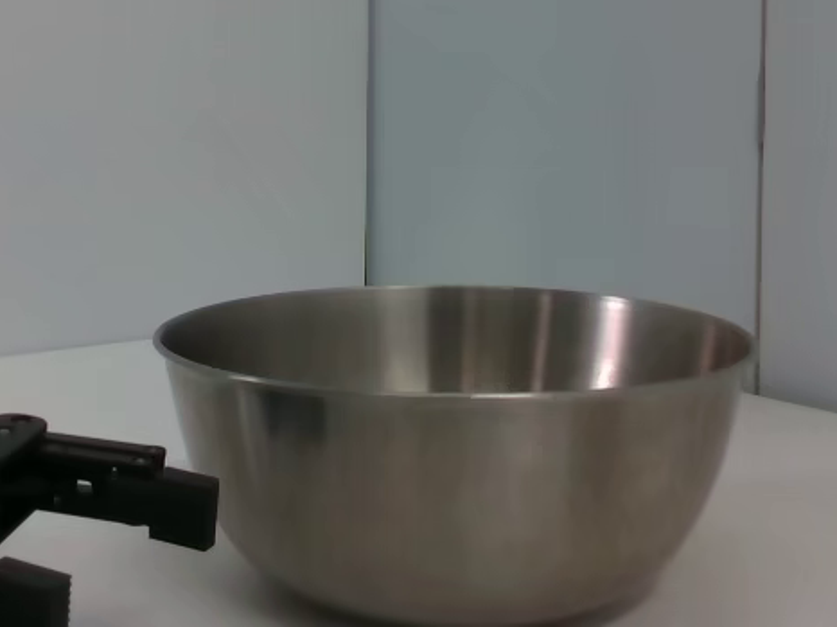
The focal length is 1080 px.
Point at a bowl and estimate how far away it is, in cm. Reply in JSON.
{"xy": [428, 455], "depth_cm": 32.1}
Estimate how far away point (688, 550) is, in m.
0.444
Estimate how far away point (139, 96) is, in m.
0.905
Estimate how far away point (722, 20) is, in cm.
72.4
